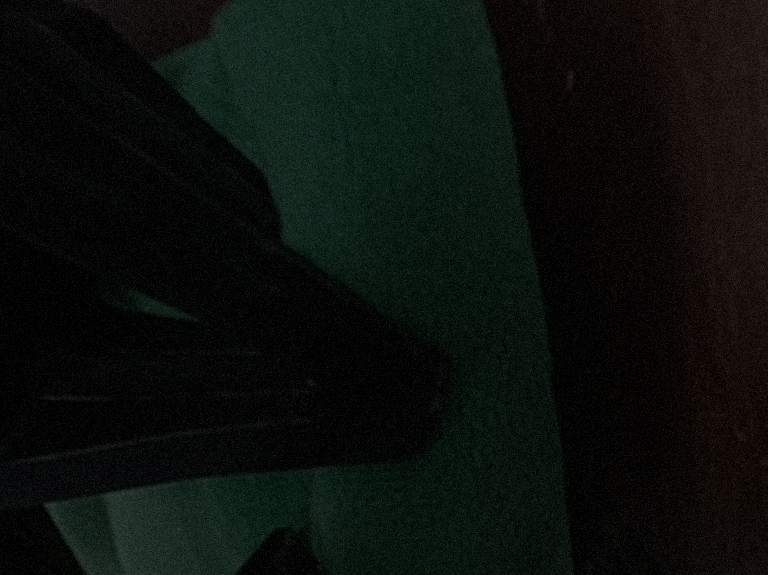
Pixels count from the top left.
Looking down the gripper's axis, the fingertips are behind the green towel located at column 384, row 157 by 1.5 centimetres.
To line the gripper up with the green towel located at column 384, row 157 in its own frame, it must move 5.7 centimetres up.
